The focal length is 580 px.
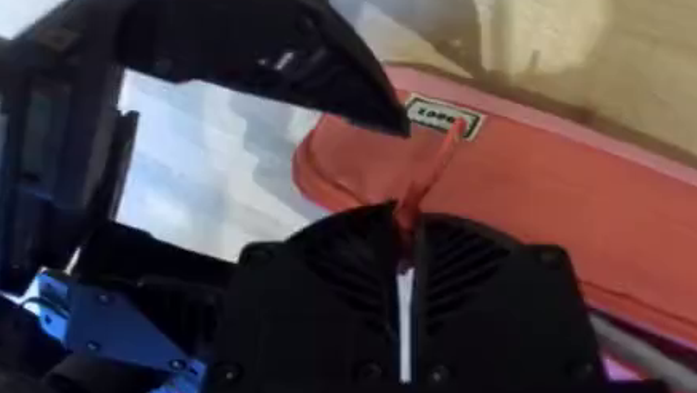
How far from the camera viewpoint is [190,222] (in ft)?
1.376

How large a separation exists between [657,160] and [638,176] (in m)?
0.016

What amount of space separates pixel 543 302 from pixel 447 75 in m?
0.180

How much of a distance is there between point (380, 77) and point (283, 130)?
0.156 meters

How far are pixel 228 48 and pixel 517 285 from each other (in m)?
0.109

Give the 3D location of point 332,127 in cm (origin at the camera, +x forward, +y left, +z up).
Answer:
(23.9, 0.6, 2.9)

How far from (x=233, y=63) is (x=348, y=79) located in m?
0.039

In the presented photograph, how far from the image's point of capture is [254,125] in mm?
359

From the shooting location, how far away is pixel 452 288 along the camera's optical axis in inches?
5.67

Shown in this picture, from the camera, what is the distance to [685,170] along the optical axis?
9.13 inches

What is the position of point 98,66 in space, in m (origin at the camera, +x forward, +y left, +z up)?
(0.171, 0.071, 0.037)

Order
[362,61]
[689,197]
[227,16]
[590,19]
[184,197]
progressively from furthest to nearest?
[184,197] > [590,19] > [689,197] > [362,61] > [227,16]

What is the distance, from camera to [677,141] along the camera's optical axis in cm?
25.5

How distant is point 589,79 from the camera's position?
0.856 ft

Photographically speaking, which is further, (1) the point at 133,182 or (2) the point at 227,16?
(1) the point at 133,182

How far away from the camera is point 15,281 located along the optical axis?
0.717ft

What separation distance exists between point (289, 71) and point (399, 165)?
60 millimetres

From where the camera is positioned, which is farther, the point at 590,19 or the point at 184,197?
the point at 184,197

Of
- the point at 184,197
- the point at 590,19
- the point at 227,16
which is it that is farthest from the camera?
the point at 184,197

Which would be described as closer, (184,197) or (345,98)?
(345,98)

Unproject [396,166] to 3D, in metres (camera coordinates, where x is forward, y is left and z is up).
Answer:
(0.225, -0.019, 0.012)

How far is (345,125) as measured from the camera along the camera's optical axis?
23.9 centimetres

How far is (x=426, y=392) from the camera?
0.108 m
